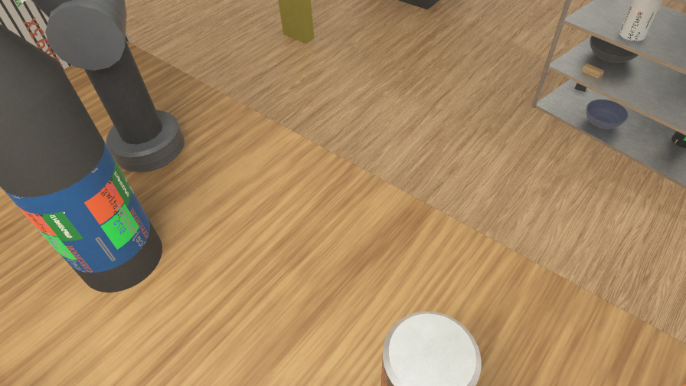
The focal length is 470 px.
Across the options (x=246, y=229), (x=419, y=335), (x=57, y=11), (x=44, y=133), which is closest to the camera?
(x=419, y=335)

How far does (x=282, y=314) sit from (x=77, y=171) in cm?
22.7

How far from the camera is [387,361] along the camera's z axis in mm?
315

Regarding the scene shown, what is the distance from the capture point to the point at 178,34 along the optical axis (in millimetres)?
2158

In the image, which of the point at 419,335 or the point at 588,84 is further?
the point at 588,84

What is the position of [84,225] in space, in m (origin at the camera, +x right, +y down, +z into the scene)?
(-0.230, 0.029, 0.418)

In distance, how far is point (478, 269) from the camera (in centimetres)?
49.7

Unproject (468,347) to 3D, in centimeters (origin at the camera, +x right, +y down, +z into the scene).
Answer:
(8.5, 10.4, 31.7)

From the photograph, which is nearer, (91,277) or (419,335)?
(419,335)

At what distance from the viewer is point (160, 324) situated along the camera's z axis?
0.47 m

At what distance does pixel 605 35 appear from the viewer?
4.560 ft

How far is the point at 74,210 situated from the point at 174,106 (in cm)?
33.5

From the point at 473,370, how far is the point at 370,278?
0.20 m

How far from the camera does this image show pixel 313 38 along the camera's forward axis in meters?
2.08

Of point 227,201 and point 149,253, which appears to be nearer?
point 149,253

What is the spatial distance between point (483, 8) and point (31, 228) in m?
2.13

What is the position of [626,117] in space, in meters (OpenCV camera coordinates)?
(0.945, -0.251, 1.565)

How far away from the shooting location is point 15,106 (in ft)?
1.08

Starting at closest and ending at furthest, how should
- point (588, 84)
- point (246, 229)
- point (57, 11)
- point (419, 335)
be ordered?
point (419, 335) → point (57, 11) → point (246, 229) → point (588, 84)

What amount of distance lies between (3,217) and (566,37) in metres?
2.10

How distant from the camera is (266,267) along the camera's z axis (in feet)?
1.67

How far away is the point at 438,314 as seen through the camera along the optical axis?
0.34 metres

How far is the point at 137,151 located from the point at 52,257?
0.510 ft
